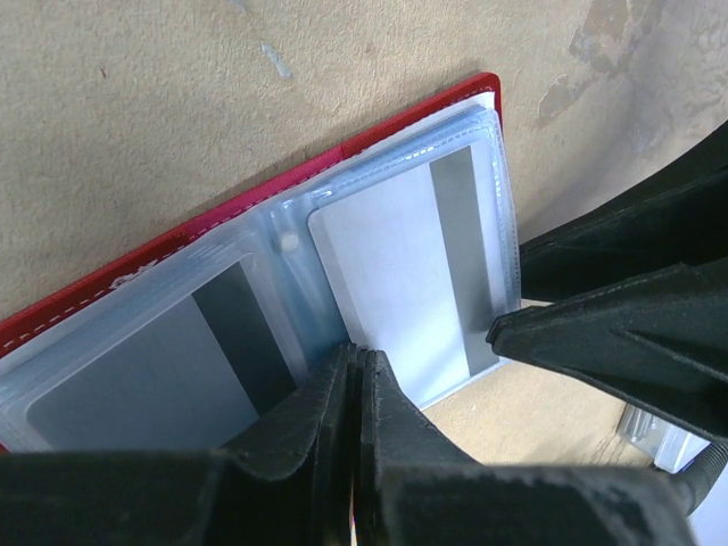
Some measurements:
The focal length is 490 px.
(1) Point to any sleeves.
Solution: (145,375)
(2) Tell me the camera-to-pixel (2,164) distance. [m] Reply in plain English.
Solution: Its depth is about 0.088 m.
